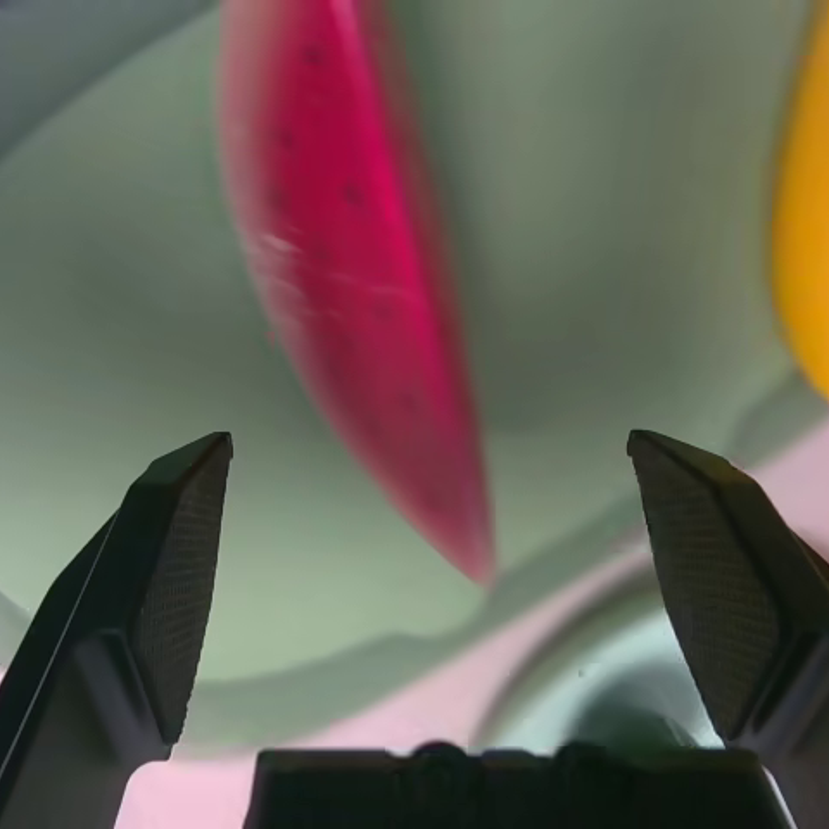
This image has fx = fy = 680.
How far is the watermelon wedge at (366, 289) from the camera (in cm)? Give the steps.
Physical size ~ 4.8 cm
Opposite edges: (267, 312), (446, 271)
Apparent size = sqrt((446 - 267)**2 + (312 - 271)**2) = 184 px
Depth = focal length * physical size / apparent size = 680 * 4.8 / 184 = 17.7 cm
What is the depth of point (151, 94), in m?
0.147
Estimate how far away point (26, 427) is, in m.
0.169
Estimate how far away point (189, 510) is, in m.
0.101
